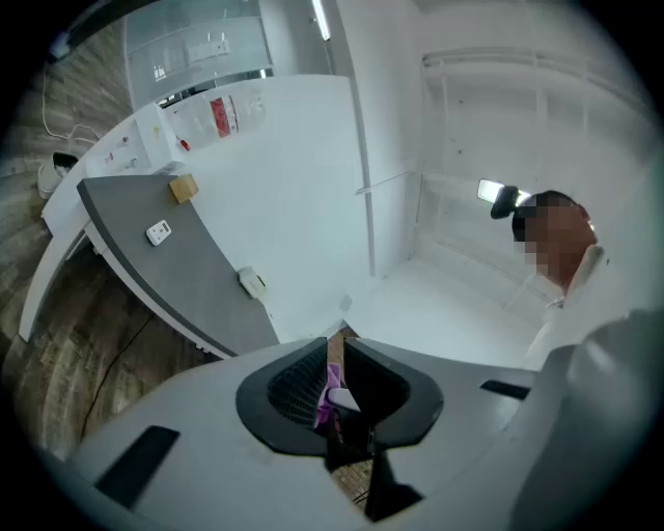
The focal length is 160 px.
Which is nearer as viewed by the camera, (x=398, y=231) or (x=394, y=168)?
(x=394, y=168)

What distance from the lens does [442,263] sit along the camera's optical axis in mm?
2247

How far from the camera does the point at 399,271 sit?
245.0 centimetres

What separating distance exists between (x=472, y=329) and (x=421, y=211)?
1794 millimetres

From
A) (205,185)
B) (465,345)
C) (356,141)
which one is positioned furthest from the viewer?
(465,345)

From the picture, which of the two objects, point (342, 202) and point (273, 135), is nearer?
point (273, 135)

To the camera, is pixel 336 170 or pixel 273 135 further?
pixel 336 170

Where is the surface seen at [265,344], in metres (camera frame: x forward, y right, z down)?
(0.732, -0.366, 0.437)

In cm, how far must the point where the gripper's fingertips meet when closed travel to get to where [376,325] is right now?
198.1

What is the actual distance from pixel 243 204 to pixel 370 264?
1646 millimetres

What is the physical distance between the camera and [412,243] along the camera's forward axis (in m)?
2.43

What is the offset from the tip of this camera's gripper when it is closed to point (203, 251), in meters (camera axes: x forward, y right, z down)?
(0.521, -0.642, -0.107)

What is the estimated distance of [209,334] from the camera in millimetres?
347

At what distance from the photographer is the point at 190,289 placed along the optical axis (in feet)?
1.23

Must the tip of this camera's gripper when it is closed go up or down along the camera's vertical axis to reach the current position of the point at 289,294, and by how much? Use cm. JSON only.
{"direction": "down", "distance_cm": 25.5}

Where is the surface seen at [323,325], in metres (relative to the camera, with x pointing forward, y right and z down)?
(1.943, -0.144, 0.814)

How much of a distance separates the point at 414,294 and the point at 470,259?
977mm

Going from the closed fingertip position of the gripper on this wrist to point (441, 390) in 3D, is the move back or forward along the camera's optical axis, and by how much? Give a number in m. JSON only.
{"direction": "back", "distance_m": 0.066}

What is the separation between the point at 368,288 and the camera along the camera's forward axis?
2.28 meters

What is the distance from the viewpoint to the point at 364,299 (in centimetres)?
221.8

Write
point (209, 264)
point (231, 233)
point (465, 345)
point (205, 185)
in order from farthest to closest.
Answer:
point (465, 345)
point (231, 233)
point (205, 185)
point (209, 264)

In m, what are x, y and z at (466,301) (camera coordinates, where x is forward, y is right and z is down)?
(1.827, 1.902, 0.560)

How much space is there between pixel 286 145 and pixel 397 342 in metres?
2.19

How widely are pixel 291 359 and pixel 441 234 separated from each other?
2628 mm

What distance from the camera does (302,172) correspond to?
1.04 m

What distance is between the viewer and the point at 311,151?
1002 mm

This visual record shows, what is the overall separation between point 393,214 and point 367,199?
504 mm
